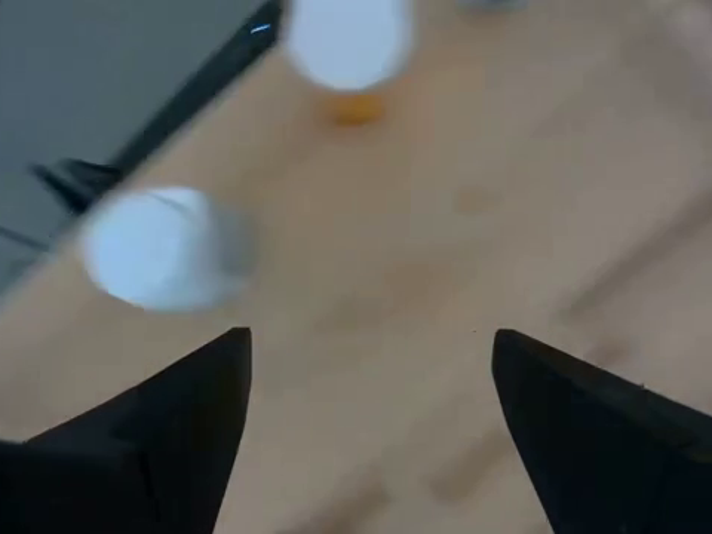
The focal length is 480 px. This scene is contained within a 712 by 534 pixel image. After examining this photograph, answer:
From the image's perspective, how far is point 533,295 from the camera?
245mm

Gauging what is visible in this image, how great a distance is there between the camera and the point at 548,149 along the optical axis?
0.242 m

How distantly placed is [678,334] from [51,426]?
0.447 m

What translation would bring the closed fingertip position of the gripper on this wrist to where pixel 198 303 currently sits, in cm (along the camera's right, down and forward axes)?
(-7.4, -0.5, 9.4)

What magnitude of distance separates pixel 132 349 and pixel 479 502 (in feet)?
1.005

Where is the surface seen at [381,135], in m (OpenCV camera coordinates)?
(0.013, -0.066, 0.244)

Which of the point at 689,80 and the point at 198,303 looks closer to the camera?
the point at 198,303

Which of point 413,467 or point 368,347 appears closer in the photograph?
point 368,347

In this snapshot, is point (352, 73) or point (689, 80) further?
point (689, 80)

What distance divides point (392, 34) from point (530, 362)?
135 millimetres

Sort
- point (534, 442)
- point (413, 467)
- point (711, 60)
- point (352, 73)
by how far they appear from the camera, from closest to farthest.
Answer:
point (534, 442) < point (352, 73) < point (711, 60) < point (413, 467)

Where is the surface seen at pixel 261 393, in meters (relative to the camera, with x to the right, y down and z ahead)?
(-0.050, 0.067, 0.253)

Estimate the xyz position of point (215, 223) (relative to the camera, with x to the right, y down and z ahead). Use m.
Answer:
(-0.055, -0.017, 0.185)

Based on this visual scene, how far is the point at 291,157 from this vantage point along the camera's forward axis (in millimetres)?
246

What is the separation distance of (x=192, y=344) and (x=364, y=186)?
0.123m

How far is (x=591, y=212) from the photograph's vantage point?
24.2 cm

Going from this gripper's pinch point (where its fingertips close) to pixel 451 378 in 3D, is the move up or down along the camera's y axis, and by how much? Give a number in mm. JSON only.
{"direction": "down", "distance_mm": 38}

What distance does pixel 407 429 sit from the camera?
0.251 meters

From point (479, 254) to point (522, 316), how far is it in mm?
38

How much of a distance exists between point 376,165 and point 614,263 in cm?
12.9

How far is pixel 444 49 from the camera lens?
9.47 inches

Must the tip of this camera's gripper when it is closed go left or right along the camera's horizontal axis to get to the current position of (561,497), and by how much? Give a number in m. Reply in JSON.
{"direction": "right", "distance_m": 0.030}

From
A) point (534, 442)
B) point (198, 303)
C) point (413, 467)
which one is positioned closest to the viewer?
point (534, 442)

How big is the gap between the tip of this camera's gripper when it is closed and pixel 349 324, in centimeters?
14.1

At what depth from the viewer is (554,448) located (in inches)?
3.35

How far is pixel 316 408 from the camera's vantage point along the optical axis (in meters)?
0.252

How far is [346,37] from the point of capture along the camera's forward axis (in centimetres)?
17.6
